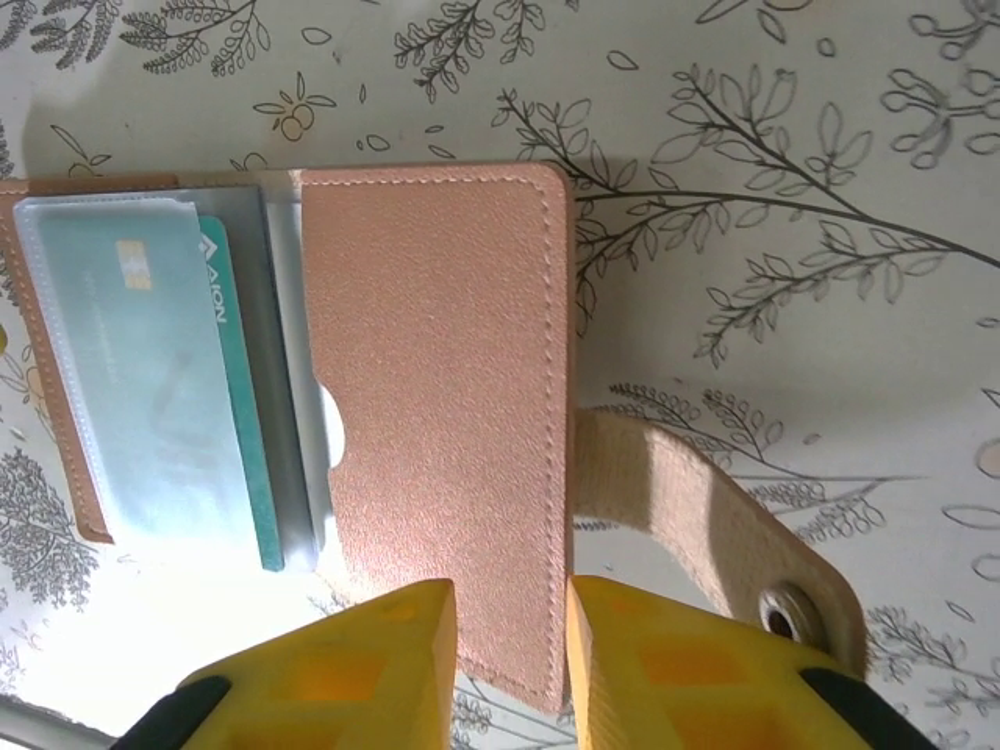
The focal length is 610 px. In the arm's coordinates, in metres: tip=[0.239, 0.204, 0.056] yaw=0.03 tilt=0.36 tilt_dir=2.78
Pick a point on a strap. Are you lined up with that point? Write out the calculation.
Strap: at (644, 480)
Where the gripper would land: (542, 545)
Error right in the image ≈ 0.016 m
Error up in the image ≈ 0.010 m
Image right, in the arm's axes = (cos(yaw), sin(yaw)) = (cos(0.03), sin(0.03)) = (1.000, 0.030)
Image up, in the arm's axes = (-sin(yaw), cos(yaw)) = (-0.030, 1.000)
Move = error right · image right + error up · image up = 0.016 · (1.000, 0.030) + 0.010 · (-0.030, 1.000) = (0.016, 0.010) m
Target = tip + move = (0.239, 0.204) + (0.016, 0.010) = (0.255, 0.214) m
Length of the move = √(0.016² + 0.010²) = 0.019 m
Lined up (within 0.02 m)? 0.019 < 0.02, so yes
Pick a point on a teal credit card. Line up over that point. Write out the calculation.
Teal credit card: at (116, 266)
Where the gripper would land: (542, 545)
Error right in the image ≈ -0.101 m
Error up in the image ≈ 0.045 m
Image right, in the arm's axes = (cos(yaw), sin(yaw)) = (cos(0.03), sin(0.03)) = (1.000, 0.030)
Image up, in the arm's axes = (-sin(yaw), cos(yaw)) = (-0.030, 1.000)
Move = error right · image right + error up · image up = -0.101 · (1.000, 0.030) + 0.045 · (-0.030, 1.000) = (-0.102, 0.042) m
Target = tip + move = (0.239, 0.204) + (-0.102, 0.042) = (0.137, 0.246) m
Length of the move = √((-0.102)² + 0.042²) = 0.110 m
Lined up before the move (within 0.02 m)? 0.110 ≥ 0.02, so no
